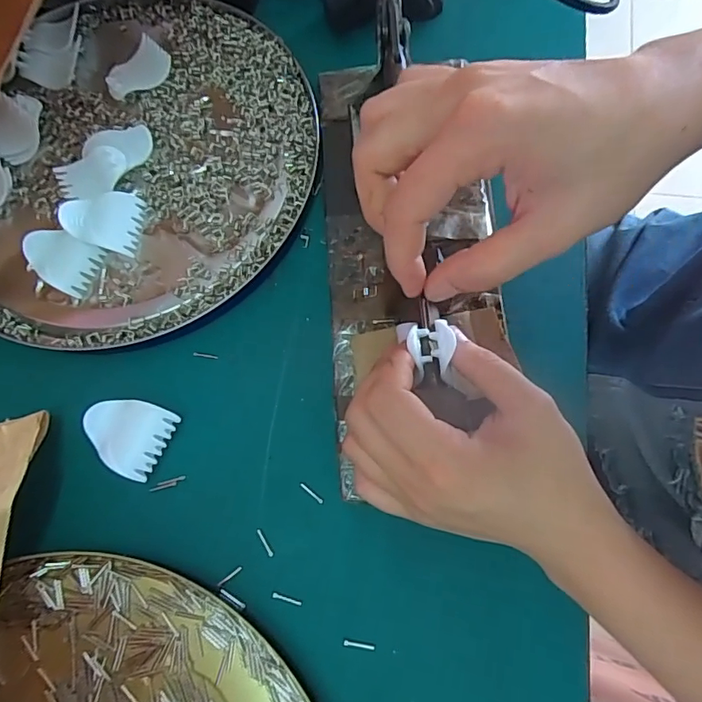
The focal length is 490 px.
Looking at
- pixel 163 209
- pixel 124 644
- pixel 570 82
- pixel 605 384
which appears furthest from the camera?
pixel 605 384

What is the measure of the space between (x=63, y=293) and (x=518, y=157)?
27.5 cm

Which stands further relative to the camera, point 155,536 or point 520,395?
point 155,536

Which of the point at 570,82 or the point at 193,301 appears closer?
the point at 570,82

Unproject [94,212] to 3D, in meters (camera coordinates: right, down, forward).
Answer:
(-0.160, -0.087, 0.306)

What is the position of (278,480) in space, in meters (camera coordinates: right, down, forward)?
(-0.041, 0.073, 0.274)

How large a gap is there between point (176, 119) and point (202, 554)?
279 millimetres

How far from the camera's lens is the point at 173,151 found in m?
0.33

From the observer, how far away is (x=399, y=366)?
219 millimetres

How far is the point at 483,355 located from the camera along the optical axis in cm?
23.1

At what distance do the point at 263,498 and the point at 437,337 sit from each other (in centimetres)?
13.2

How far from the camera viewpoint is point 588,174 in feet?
0.55

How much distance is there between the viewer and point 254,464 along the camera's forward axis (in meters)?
0.28

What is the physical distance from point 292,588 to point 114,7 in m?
0.42

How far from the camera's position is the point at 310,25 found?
1.204ft

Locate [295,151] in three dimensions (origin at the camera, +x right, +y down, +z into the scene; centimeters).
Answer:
(-3.6, -13.0, 31.8)

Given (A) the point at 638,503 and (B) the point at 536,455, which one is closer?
(B) the point at 536,455

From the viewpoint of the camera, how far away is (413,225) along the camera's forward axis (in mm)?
186

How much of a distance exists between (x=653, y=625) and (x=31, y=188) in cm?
42.6

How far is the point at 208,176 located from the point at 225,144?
0.03 meters

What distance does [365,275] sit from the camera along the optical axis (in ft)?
0.95

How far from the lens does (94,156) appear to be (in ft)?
1.03

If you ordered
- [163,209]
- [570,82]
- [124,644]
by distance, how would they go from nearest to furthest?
[570,82] < [124,644] < [163,209]
